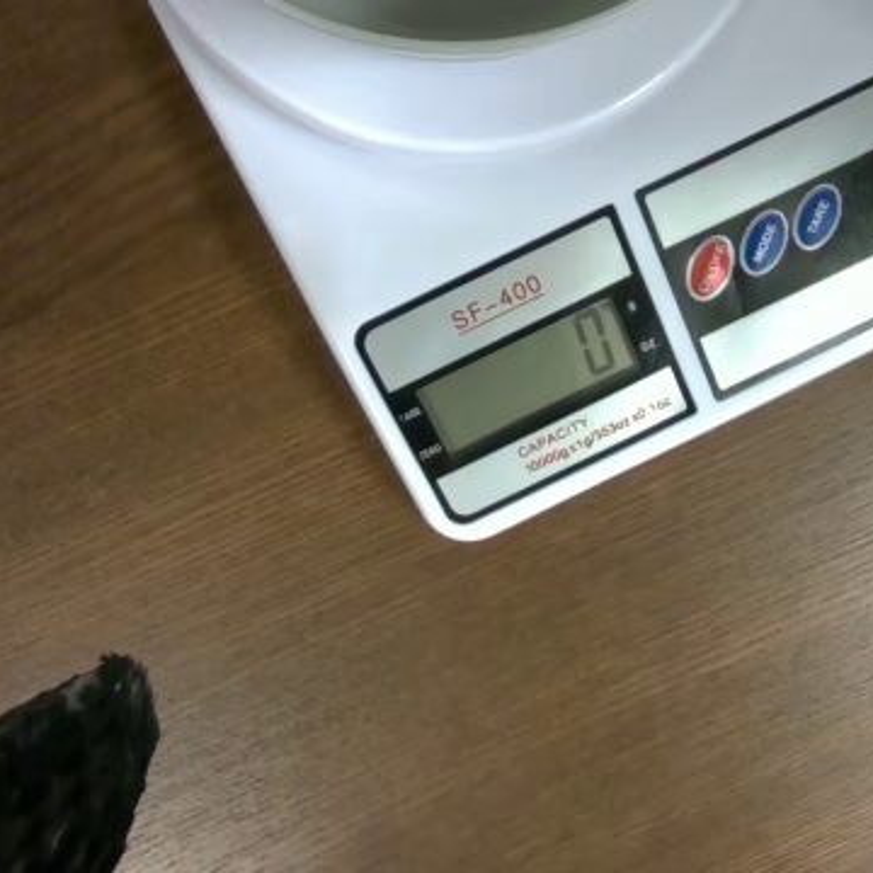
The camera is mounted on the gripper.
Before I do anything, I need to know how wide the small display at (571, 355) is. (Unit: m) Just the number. 0.02
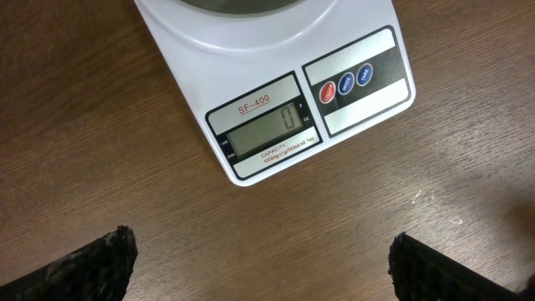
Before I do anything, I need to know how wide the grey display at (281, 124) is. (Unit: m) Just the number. 0.02
